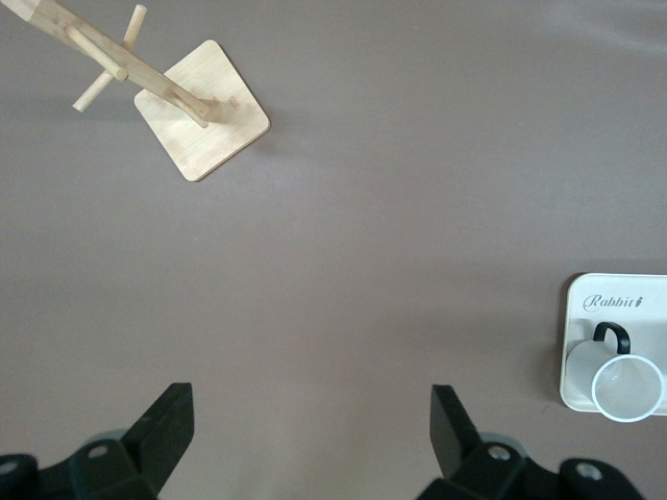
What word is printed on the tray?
Rabbit
Range to the cup at column 626, row 382, in centimeters?
Roughly 58.4 cm from the viewpoint.
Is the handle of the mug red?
No, the handle is black.
How far does the tray at column 583, row 317 lie from the point of view of this shot, in centimeters?
Estimated at 62.2 cm.
distance camera point column 497, row 250
In centimeters, please.
Somewhere near 62.4 cm.
So how far is the cup at column 626, row 382 from point column 108, row 101, in centimeters?
89.9 cm
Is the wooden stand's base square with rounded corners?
Yes, it is.
